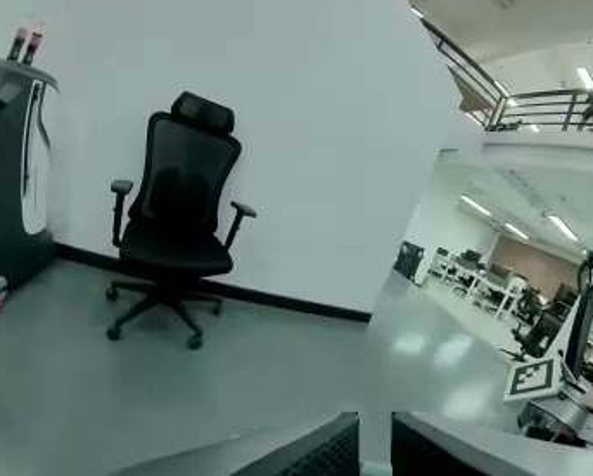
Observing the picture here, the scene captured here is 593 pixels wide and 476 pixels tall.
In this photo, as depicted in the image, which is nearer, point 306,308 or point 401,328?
point 306,308

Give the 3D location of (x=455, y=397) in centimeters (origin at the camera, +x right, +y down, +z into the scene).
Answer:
(105.4, 108.9, 134.5)

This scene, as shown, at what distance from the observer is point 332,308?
2.029 m

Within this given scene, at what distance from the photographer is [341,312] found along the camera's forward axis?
2.050 meters

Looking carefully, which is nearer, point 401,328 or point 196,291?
point 196,291

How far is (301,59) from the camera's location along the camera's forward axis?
5.024 feet

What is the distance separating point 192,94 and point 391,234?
161.2cm

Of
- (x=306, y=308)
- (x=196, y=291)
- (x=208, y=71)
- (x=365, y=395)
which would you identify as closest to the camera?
(x=365, y=395)

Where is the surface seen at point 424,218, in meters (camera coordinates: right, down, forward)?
(2.388, -0.428, 4.588)

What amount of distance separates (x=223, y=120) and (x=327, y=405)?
1.617m

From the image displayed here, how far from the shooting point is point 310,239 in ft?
6.116

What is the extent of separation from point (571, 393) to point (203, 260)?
1297 mm

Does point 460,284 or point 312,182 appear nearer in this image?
point 312,182

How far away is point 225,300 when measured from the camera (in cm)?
182.4

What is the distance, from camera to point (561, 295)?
348.0 cm

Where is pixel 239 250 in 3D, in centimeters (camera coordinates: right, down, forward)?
(-38.2, 7.6, 179.9)

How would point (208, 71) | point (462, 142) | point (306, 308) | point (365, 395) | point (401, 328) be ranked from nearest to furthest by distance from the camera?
point (365, 395) < point (208, 71) < point (306, 308) < point (401, 328) < point (462, 142)

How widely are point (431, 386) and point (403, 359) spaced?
0.320m

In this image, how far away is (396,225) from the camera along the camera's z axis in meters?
1.944

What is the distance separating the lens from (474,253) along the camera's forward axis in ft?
15.397

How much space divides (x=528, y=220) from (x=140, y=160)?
626.4cm

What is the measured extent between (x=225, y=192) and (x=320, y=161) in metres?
0.630

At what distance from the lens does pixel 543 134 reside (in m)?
2.263
